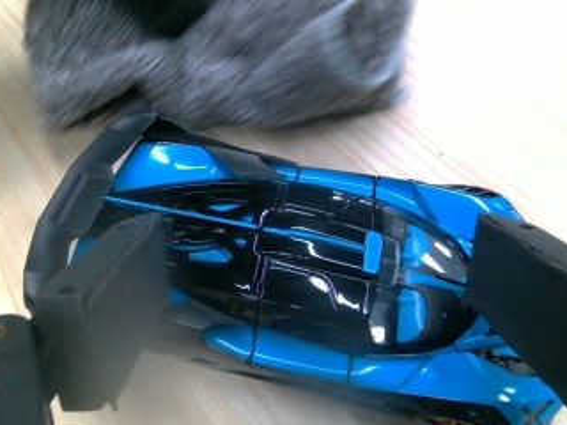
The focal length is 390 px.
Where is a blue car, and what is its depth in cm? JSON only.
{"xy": [318, 254], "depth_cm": 9.7}
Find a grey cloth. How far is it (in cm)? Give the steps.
Position in the image: (277, 62)
Edges: (29, 64), (403, 64)
Apparent size = 403 - 29 = 374 px
Actual size ≈ 14.5 cm
Depth = focal length · actual size / apparent size = 390 · 14.5 / 374 = 15.1 cm
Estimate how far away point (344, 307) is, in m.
0.09
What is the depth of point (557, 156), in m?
0.15
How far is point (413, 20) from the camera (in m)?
0.20
